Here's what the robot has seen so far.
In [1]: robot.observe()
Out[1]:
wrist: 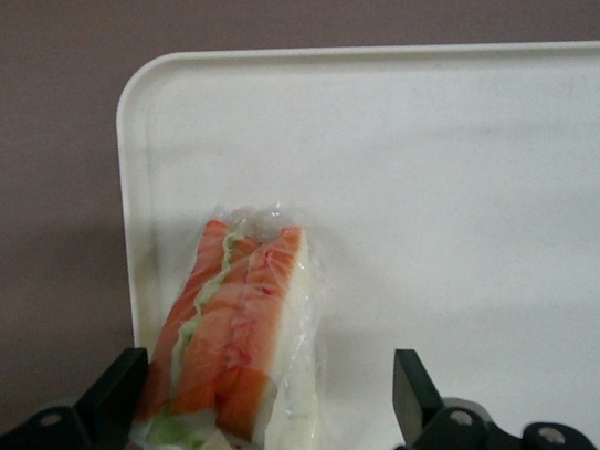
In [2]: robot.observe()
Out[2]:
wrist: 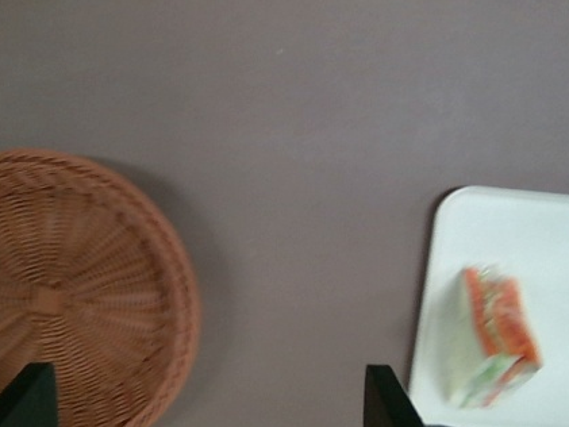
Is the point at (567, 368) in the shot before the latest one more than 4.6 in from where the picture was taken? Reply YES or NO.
YES
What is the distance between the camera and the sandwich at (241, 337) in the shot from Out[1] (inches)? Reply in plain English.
Relative to the camera, the sandwich at (241, 337) in the shot from Out[1] sits at a depth of 6.1 in.
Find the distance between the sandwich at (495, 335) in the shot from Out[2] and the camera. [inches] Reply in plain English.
The sandwich at (495, 335) in the shot from Out[2] has a depth from the camera of 18.2 in.
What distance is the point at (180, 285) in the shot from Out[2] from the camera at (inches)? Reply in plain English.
The depth of the point at (180, 285) in the shot from Out[2] is 18.1 in.
